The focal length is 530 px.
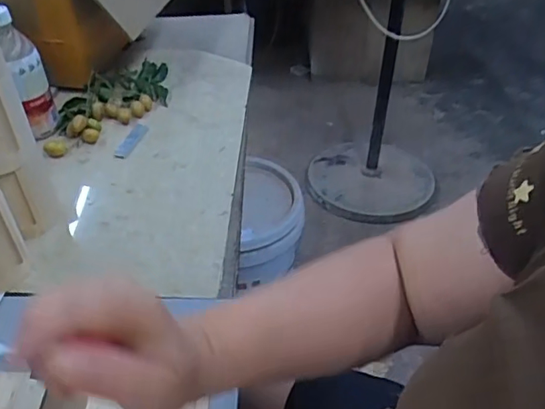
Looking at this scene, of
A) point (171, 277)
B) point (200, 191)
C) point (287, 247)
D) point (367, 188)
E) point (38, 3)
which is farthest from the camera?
point (367, 188)

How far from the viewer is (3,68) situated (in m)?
0.519

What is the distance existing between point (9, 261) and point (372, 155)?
1432mm

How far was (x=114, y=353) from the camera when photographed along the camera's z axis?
22.4cm

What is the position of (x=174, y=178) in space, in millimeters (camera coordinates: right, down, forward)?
(-131, -35, 702)

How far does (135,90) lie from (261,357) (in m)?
0.620

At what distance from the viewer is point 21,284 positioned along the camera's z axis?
56.3 centimetres

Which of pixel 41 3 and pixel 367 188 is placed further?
pixel 367 188

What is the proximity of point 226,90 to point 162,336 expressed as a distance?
26.69 inches

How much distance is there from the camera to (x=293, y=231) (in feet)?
3.696

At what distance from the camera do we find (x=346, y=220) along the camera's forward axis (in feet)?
5.478

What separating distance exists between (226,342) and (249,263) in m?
0.802

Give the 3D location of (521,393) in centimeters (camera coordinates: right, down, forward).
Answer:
(10.0, 7.6, 21.9)

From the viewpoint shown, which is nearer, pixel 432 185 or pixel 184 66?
pixel 184 66

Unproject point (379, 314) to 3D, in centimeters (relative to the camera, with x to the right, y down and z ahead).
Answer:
(6.8, 7.0, 34.4)

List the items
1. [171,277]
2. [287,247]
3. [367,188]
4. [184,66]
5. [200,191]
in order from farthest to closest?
1. [367,188]
2. [287,247]
3. [184,66]
4. [200,191]
5. [171,277]

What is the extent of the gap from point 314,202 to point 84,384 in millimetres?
1483

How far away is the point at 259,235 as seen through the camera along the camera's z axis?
42.58 inches

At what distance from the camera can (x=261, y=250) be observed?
43.11 inches

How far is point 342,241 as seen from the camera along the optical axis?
1625mm

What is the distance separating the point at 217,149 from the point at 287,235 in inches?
16.12

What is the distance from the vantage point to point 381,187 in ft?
5.827

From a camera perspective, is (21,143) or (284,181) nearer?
(21,143)
